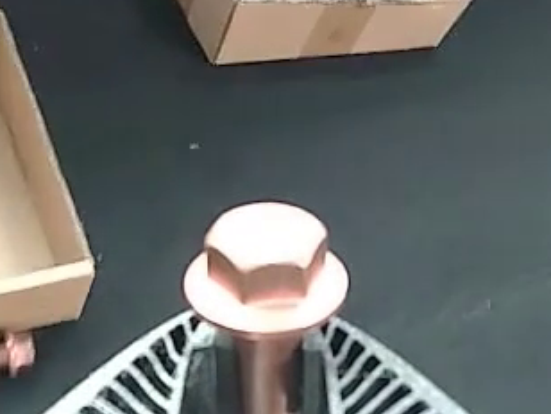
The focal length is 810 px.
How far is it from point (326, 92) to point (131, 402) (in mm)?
387

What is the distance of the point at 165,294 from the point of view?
1.174 feet

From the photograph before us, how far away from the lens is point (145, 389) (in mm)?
107

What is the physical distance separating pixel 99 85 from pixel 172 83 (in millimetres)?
40

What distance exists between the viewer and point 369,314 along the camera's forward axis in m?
0.395

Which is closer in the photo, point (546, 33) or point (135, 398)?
point (135, 398)

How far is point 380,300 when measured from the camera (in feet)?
1.322

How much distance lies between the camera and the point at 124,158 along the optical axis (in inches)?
15.47

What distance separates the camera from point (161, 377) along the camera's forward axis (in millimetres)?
109

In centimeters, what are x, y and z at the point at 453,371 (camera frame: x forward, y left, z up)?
(39.4, -8.7, -8.0)

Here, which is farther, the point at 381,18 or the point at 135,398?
the point at 381,18

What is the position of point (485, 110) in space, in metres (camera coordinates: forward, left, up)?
(0.527, -0.139, 0.064)

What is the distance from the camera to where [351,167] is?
0.449 metres

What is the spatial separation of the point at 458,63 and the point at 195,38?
0.622 feet

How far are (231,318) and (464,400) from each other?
0.300m

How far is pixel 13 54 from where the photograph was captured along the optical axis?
356mm

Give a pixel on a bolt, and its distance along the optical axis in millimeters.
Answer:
(262,296), 113 millimeters

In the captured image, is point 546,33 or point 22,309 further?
point 546,33
